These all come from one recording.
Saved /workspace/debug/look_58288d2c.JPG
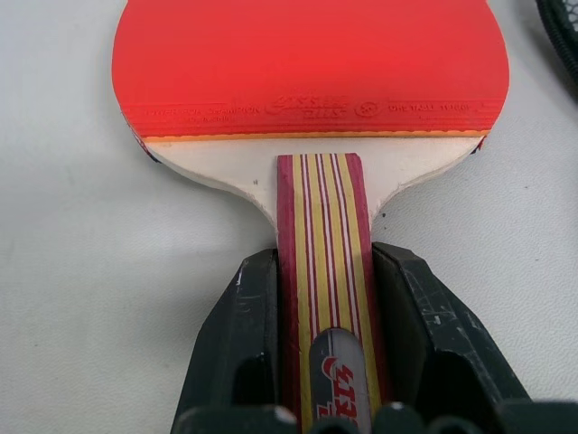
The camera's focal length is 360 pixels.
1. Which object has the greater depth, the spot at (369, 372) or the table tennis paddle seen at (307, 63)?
Comparing the spot at (369, 372) with the table tennis paddle seen at (307, 63), the object at greater depth is the table tennis paddle seen at (307, 63).
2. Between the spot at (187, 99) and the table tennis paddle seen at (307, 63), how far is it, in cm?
distance from the table tennis paddle seen at (307, 63) to the spot at (187, 99) is roughly 4.4 cm
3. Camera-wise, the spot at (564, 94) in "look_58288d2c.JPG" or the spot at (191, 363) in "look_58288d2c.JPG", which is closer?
Looking at the spot at (564, 94) in "look_58288d2c.JPG" and the spot at (191, 363) in "look_58288d2c.JPG", the camera sits closer to the spot at (191, 363) in "look_58288d2c.JPG".
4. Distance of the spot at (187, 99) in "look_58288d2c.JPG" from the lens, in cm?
The camera is separated from the spot at (187, 99) in "look_58288d2c.JPG" by 12.3 cm.
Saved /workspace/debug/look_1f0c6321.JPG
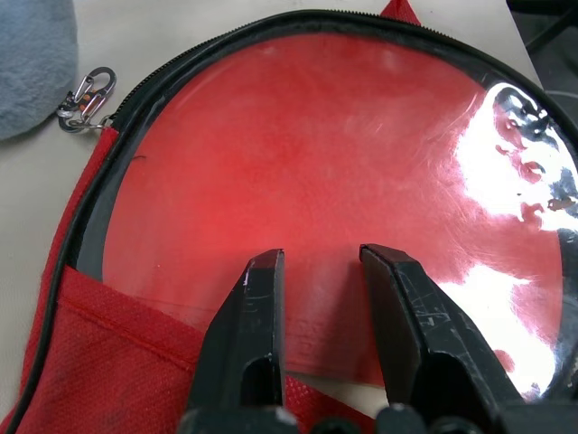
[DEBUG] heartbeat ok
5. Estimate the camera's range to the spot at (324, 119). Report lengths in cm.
Measured from the camera, the spot at (324, 119) is 13.4 cm away.
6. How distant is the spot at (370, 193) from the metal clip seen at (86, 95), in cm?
The distance separating the metal clip seen at (86, 95) and the spot at (370, 193) is roughly 11.7 cm.
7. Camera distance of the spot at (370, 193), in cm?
Seen from the camera, the spot at (370, 193) lies at a depth of 12.1 cm.
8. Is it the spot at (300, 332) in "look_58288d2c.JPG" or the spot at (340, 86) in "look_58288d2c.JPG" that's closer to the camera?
Looking at the spot at (300, 332) in "look_58288d2c.JPG" and the spot at (340, 86) in "look_58288d2c.JPG", the camera sits closer to the spot at (300, 332) in "look_58288d2c.JPG".
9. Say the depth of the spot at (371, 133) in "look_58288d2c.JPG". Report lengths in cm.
Measured from the camera, the spot at (371, 133) in "look_58288d2c.JPG" is 12.1 cm away.
